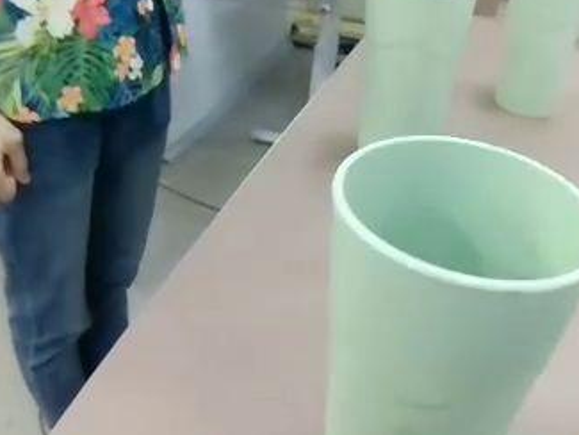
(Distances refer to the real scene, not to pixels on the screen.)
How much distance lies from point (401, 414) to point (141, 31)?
62.2 centimetres

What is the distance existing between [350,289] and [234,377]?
0.165 m

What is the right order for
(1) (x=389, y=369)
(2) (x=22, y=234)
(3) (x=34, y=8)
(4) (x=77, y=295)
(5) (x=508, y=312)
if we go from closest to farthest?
1. (5) (x=508, y=312)
2. (1) (x=389, y=369)
3. (3) (x=34, y=8)
4. (2) (x=22, y=234)
5. (4) (x=77, y=295)

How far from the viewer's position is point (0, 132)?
647mm

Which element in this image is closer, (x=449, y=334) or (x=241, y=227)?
(x=449, y=334)

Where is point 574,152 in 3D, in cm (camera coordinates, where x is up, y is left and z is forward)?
(6.9, -28.4, 60.3)

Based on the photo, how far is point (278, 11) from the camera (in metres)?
3.159

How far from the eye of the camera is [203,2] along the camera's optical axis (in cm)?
233.5

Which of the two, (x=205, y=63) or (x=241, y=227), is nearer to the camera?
(x=241, y=227)

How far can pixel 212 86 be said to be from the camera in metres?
2.588

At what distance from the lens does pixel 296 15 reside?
3.408 metres

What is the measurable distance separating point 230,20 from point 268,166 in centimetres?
224.2

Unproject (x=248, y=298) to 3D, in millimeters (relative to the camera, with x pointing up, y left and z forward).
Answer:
(-49, 25, 388)

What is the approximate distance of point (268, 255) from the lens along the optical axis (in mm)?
423

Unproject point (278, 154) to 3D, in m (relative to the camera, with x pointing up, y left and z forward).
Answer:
(0.053, 0.009, 0.543)

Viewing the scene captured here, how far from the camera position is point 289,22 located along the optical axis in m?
3.348

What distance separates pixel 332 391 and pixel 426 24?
32.1 cm

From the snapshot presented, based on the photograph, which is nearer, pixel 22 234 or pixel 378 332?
pixel 378 332

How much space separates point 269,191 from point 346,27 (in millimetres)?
3429

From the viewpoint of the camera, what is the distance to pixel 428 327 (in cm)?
17.3

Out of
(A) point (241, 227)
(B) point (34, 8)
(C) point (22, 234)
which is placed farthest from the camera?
(C) point (22, 234)

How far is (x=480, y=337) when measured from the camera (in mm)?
171

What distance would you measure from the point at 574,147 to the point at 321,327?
395 mm
